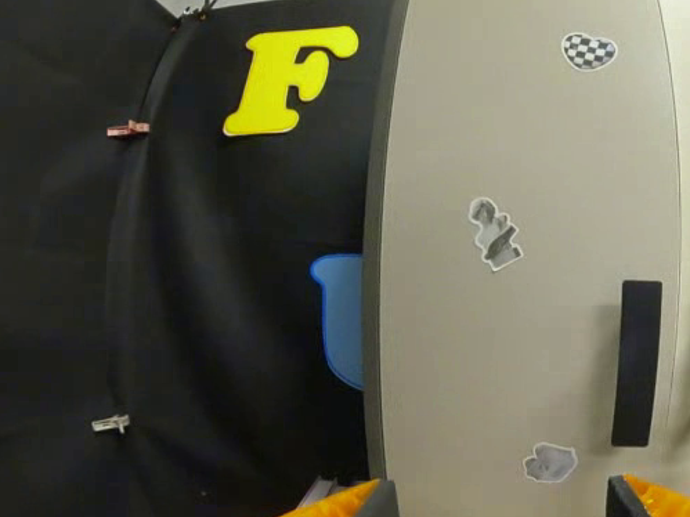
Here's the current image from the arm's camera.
> Report the depth value at the spot at 245,434.
931 millimeters
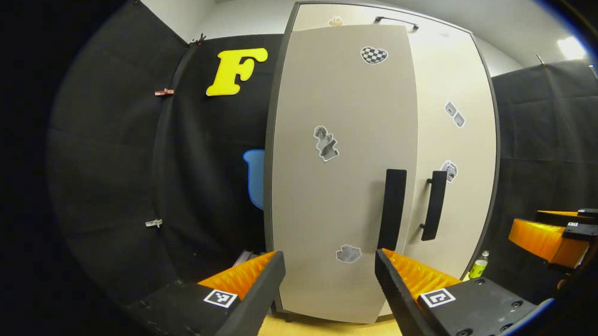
> Report the depth value at the spot at 170,177.
812 millimeters
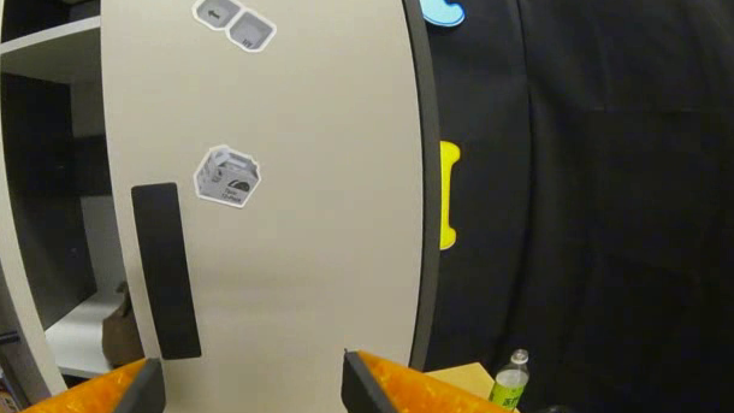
> Report the depth value at the spot at 86,124.
538 millimeters
